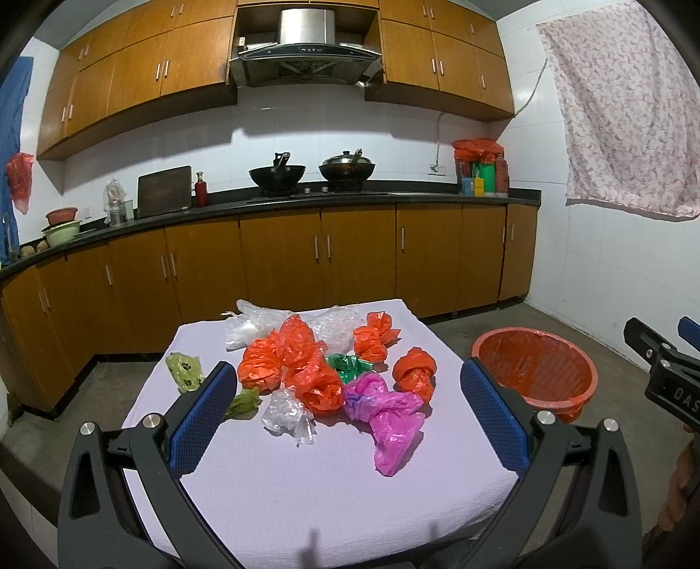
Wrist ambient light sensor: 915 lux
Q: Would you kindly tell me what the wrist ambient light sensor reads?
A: It reads 915 lux.
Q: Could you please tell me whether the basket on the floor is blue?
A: No, the basket on the floor is red-orange.
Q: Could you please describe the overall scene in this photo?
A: This is a kitchen with wooden cabinets, a dark countertop and a range hood above two pans. In front stands a table covered with a pale lilac cloth, on which crumpled plastic bags in several colours are gathered. A red-orange basket sits on the floor to the right, and dark gripper jaws with blue pads frame the view.
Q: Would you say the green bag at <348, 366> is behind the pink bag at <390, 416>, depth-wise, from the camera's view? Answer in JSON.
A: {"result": true}
